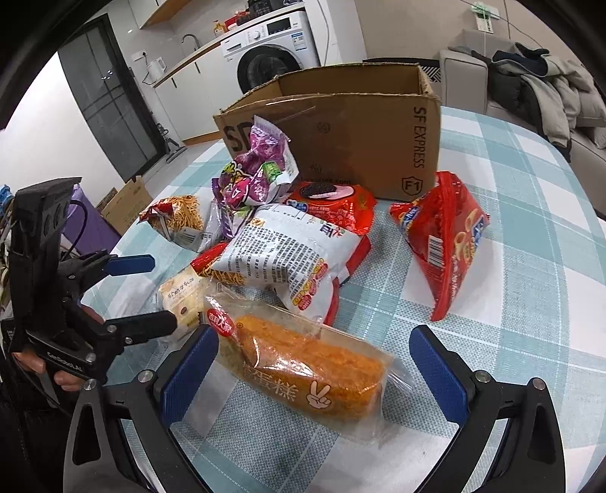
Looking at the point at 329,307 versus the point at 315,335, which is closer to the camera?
the point at 315,335

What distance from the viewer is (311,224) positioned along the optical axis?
0.531 feet

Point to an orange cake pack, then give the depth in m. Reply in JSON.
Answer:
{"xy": [307, 368], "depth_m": 0.108}

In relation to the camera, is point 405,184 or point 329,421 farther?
point 405,184

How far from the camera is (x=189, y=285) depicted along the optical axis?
190mm

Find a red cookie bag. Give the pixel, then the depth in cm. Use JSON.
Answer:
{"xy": [333, 205], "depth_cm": 19.1}

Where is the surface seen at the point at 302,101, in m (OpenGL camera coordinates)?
(-0.009, 0.138, -0.165)

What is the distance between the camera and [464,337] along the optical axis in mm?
135

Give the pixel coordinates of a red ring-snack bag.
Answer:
(443,235)

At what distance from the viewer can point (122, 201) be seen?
112.0cm

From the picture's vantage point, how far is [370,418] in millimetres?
100

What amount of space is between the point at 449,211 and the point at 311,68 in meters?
0.31

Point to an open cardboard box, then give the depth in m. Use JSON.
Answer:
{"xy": [352, 125], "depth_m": 0.172}

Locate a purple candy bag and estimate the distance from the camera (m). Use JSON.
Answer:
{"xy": [258, 171], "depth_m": 0.180}

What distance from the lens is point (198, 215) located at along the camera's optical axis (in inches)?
7.33

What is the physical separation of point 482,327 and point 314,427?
5.46 inches

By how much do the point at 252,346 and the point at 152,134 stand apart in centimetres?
317.6

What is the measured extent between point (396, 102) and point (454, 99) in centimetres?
112.7

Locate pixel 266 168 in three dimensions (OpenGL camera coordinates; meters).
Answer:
(-0.038, 0.076, -0.177)

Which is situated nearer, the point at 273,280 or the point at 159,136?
the point at 273,280

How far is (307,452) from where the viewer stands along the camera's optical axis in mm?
115

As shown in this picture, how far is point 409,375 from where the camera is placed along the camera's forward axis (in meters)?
0.13
